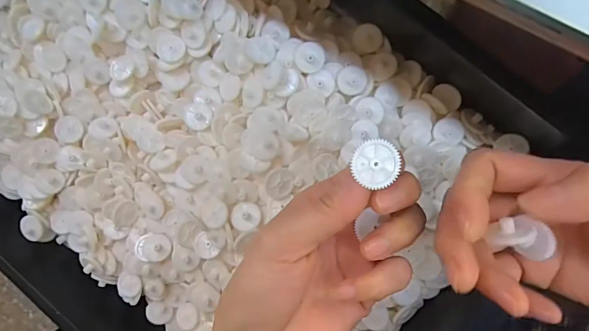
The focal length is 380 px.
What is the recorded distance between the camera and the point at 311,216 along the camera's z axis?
17.3 cm

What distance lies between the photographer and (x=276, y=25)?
0.283 meters

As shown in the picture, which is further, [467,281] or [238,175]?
[238,175]

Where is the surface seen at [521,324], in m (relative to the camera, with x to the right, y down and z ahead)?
(0.155, 0.109, 0.261)

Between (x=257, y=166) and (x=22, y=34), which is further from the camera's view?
(x=22, y=34)

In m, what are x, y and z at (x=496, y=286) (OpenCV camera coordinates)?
(0.090, 0.054, 0.171)

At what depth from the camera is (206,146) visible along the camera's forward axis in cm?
29.4

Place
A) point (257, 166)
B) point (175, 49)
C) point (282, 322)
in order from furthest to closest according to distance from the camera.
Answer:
1. point (175, 49)
2. point (257, 166)
3. point (282, 322)

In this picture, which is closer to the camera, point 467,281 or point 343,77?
point 467,281

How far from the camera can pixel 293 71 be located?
0.275 m

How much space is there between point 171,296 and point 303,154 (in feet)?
0.587

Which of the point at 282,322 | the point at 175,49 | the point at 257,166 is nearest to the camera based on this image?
the point at 282,322

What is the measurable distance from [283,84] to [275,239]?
0.136 m

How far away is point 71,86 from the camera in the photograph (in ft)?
1.040

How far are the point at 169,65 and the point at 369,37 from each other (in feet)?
0.512

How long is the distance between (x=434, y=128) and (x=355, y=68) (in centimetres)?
7.3

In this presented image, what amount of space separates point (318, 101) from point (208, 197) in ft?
0.353

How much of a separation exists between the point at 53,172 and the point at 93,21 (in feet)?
0.423

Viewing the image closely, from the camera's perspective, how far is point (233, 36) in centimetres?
29.3

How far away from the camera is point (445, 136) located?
28.0 cm

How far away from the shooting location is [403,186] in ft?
0.593

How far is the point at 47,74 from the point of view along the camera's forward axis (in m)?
0.317

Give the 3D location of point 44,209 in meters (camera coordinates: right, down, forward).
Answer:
(-0.214, 0.038, 0.327)
